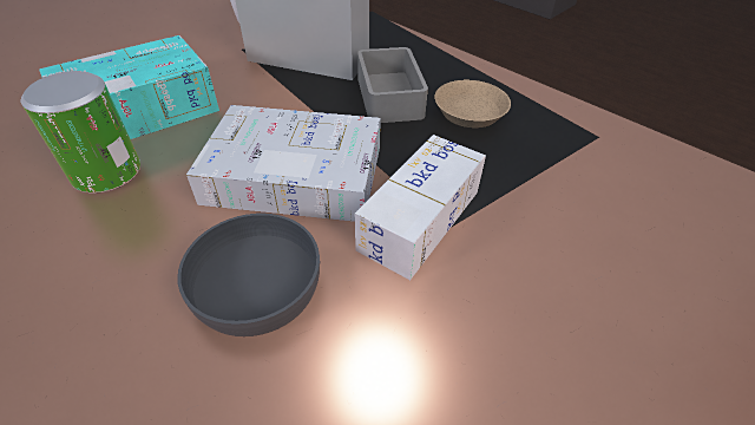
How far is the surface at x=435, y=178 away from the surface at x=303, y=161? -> Approx. 13.9 cm
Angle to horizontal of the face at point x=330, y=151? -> Approx. 0 degrees
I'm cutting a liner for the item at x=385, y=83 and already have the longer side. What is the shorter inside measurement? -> Approx. 6.6 cm
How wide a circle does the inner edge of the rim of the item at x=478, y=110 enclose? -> Approx. 9.7 cm
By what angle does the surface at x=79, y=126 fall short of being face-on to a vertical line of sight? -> Approx. 90 degrees
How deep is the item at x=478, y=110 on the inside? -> Approx. 1.5 cm
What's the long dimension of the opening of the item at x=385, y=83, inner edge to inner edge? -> Approx. 11.2 cm
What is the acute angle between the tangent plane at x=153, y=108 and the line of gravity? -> Approx. 0 degrees
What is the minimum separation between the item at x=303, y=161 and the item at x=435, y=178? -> Approx. 1.5 cm
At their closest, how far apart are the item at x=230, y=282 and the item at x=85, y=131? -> Approx. 15.0 cm
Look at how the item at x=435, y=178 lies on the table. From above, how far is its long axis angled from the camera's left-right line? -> Approx. 56 degrees
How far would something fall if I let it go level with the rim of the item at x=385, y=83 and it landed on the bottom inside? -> Approx. 3.7 cm
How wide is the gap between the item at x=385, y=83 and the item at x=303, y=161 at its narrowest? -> Approx. 5.2 cm
